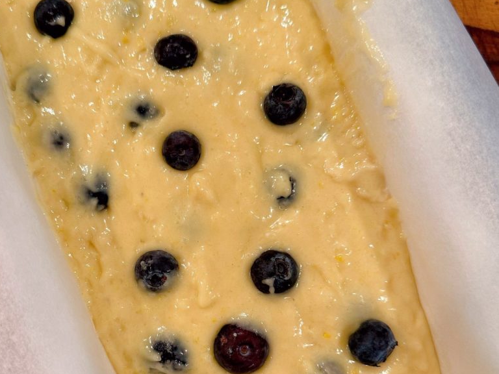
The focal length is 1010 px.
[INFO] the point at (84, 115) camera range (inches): 12.7
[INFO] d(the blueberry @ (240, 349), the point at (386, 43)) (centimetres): 10.3
